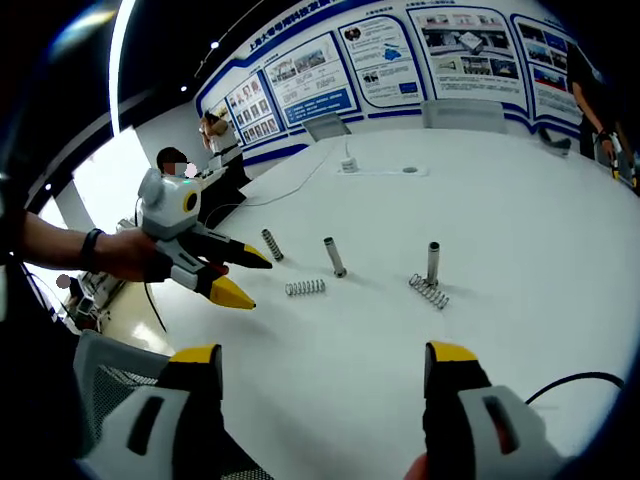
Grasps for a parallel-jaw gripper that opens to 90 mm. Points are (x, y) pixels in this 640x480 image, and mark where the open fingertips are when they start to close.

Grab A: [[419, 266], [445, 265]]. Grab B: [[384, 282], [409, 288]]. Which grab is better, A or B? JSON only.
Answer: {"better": "A", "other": "misses"}

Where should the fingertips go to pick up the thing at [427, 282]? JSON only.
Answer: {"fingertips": [[426, 258], [438, 278]]}

